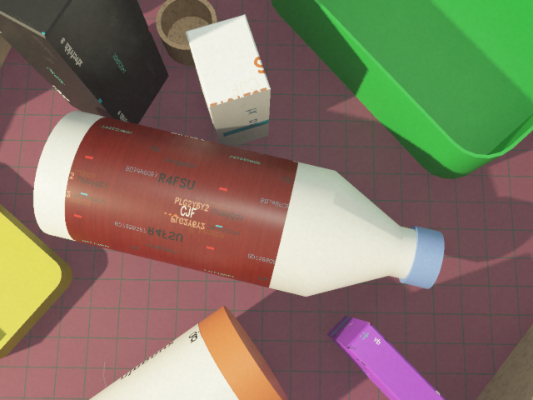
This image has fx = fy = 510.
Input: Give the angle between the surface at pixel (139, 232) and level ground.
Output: 44 degrees
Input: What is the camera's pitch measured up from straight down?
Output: 10 degrees
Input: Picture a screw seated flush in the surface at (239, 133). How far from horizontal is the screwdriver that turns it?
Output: 0 degrees
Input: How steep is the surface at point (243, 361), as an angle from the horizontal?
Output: 8 degrees
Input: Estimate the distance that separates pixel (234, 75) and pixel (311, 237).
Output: 3.2 in
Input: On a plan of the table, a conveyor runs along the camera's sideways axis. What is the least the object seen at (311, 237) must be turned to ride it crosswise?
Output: 80 degrees
